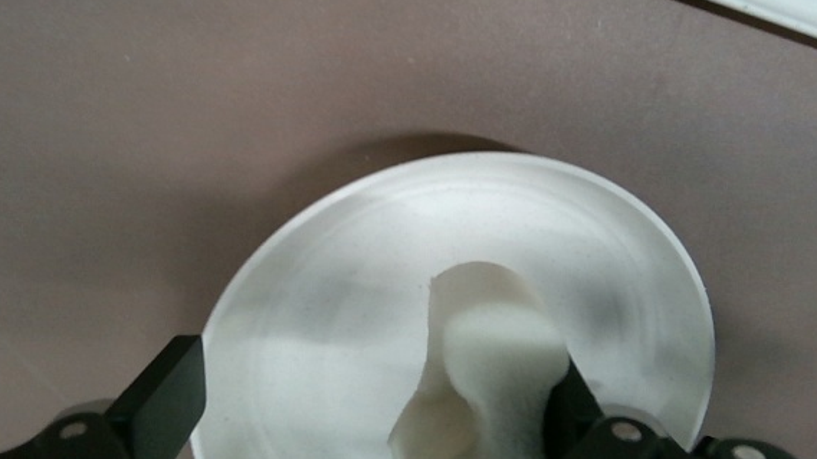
(1) Would the gripper still be short of the plate at (341, 269) after advancing 0.014 m in the direction it points? Yes or no?
Solution: yes
(2) What two moves in the plane perpendicular to the gripper's axis would put the TCP in line with the plate at (341, 269), in metres? A rough figure will do.
Solution: 0.01 m to the left, 0.02 m up
(3) does the gripper need to shift left to line up with the pale bun at (491, 363)
Yes or no?
Solution: no
(4) What's the camera depth reading for the pale bun at (491, 363), in metres? A rough figure will do.
Solution: 0.13 m
